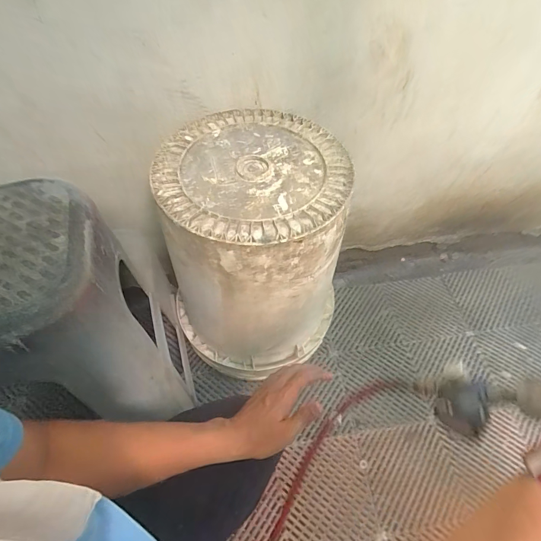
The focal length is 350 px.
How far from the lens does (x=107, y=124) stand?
2.074 feet

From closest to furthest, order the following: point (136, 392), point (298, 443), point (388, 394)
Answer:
point (136, 392) < point (298, 443) < point (388, 394)

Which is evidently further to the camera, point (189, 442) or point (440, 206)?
point (440, 206)

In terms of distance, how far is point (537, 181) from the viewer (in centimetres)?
102.6

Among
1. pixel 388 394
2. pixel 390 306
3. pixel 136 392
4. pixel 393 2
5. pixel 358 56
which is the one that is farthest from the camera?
pixel 390 306

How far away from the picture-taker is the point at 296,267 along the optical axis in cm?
53.1

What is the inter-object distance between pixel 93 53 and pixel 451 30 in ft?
1.96

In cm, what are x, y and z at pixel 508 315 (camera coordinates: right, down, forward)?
(69.2, 13.2, 100.7)

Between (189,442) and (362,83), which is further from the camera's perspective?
(362,83)

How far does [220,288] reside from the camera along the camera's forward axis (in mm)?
573

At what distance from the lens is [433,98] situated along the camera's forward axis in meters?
0.70

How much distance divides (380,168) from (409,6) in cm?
35.9

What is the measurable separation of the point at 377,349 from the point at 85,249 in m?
0.80

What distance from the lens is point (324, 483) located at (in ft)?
2.56

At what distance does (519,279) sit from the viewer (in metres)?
1.08

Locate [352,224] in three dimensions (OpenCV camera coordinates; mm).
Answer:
(249, -141, 1057)

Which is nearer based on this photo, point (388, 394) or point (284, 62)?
point (284, 62)

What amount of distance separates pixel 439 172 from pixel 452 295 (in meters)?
0.38

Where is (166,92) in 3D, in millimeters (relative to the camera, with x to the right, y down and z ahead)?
(-184, -317, 616)

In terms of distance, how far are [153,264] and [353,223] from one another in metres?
0.59

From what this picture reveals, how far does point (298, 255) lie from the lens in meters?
0.51

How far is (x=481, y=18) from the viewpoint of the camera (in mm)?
582

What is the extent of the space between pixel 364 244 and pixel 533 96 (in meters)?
0.57
